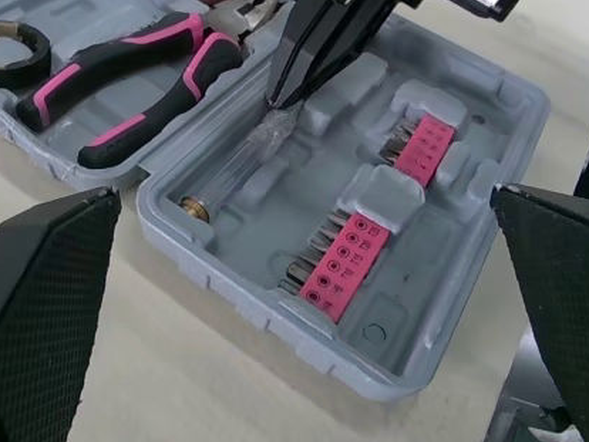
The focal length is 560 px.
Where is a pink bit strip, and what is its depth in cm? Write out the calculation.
Position in the image: (346, 263)
Opposite edges: (326, 254), (364, 278)
Span in the image = √((364 − 326)² + (278 − 254)²) = 45 px
Physical span ≈ 1.6 cm
Distance from the camera = focal length × physical span ÷ span in the image = 560 × 1.6 ÷ 45 = 19.9 cm
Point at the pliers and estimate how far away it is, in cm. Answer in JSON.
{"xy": [214, 36], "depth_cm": 27.2}
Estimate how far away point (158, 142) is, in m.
0.225
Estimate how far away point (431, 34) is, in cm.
30.5
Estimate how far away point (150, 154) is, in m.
0.221
